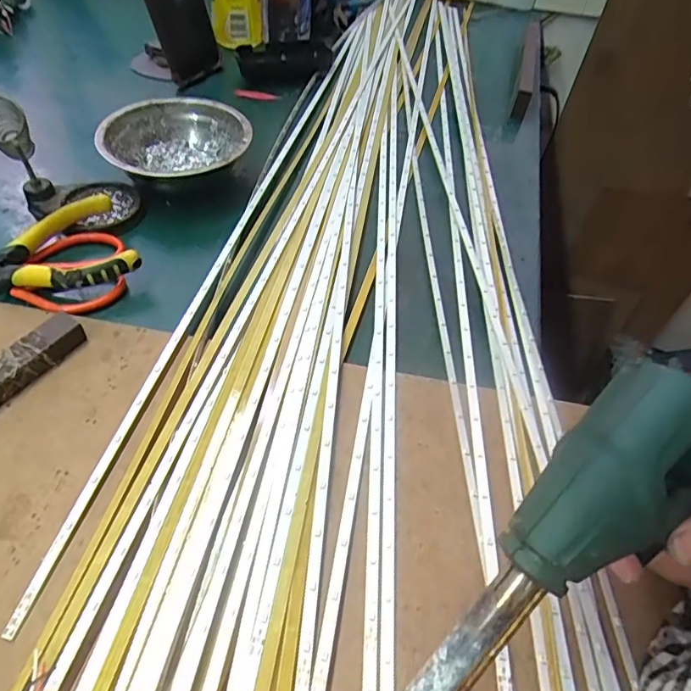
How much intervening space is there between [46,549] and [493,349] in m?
0.287

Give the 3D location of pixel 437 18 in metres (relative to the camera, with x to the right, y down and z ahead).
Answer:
(0.114, -0.408, 0.647)

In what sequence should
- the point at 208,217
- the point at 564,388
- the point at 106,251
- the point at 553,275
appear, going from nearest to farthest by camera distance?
the point at 106,251 → the point at 208,217 → the point at 553,275 → the point at 564,388

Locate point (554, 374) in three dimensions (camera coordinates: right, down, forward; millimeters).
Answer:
(445, 62, 1115)

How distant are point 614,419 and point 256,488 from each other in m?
0.171

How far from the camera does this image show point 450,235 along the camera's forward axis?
16.61 inches

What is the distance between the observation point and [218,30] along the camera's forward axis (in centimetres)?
59.7

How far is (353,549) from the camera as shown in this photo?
10.11 inches

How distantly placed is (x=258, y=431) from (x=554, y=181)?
30.99 inches

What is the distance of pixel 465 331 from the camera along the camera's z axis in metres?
0.359

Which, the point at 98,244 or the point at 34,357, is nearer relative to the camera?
the point at 34,357

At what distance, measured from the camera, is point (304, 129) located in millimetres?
504

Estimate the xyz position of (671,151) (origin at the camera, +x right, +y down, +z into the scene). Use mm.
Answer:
(502, -299, 818)

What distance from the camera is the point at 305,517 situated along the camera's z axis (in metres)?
0.260

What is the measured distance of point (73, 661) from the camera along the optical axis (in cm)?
21.0

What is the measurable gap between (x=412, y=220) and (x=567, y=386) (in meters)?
0.843

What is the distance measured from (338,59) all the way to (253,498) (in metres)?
0.516

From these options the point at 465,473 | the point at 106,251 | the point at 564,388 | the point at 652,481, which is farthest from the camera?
the point at 564,388

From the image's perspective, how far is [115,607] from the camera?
8.74 inches

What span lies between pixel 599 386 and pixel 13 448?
113.0 centimetres

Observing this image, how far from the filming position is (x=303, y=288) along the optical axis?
367 mm

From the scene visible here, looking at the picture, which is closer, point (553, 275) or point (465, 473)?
point (465, 473)

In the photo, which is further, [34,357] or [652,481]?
[34,357]
